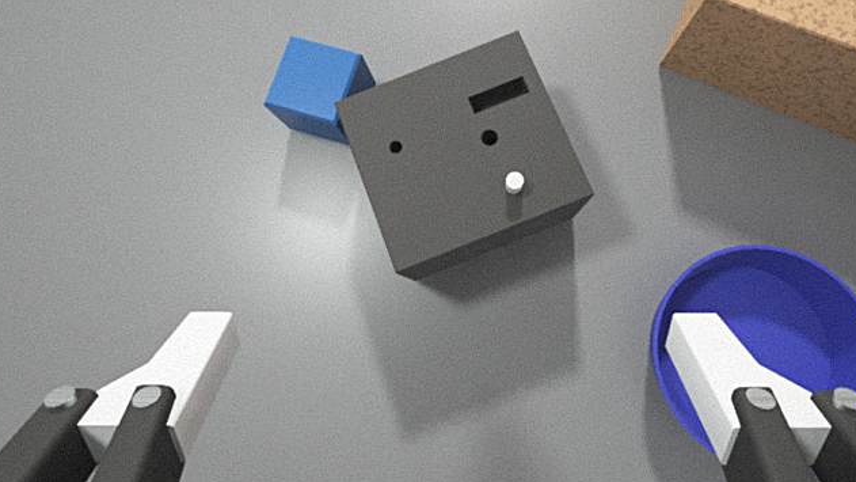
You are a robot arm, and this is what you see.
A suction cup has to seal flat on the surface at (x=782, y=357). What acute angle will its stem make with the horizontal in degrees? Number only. 90
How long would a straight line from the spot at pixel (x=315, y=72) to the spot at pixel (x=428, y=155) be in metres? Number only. 0.074
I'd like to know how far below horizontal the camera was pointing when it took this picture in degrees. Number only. 80
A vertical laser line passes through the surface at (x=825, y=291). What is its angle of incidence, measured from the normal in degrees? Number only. 77
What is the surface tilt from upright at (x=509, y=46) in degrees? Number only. 90
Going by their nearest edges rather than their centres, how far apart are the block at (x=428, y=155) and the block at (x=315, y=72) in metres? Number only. 0.004
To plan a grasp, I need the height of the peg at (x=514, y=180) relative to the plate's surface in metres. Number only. 0.009
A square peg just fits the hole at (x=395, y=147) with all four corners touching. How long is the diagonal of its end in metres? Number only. 0.005
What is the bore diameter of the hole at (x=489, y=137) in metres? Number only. 0.007
